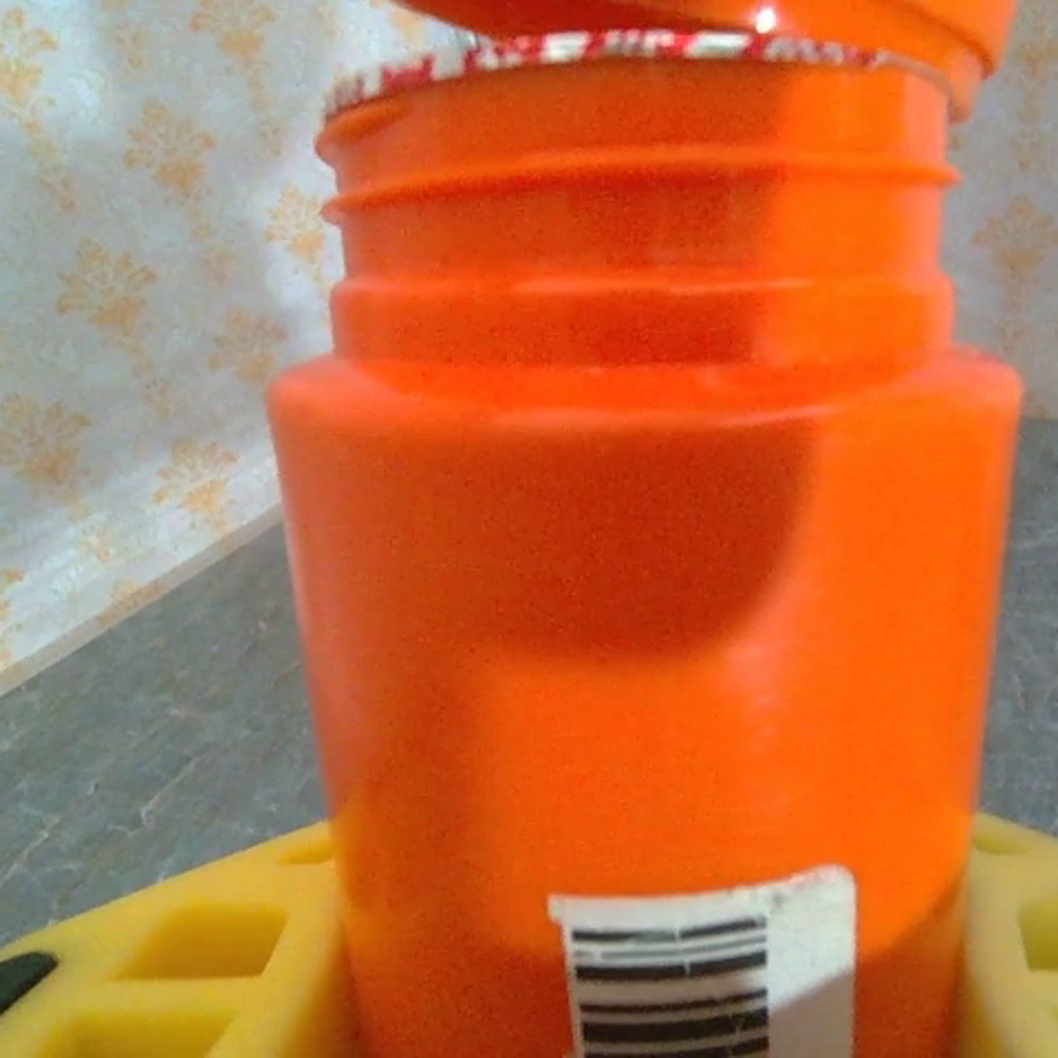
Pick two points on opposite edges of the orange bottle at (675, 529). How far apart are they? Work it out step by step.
Actual size ≈ 4.7 cm
Edge pixels: (287, 529), (1003, 529)
Size in pixels = 1003 - 287 = 716 px
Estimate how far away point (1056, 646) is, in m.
0.38
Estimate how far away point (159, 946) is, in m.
0.07
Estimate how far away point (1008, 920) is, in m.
0.07
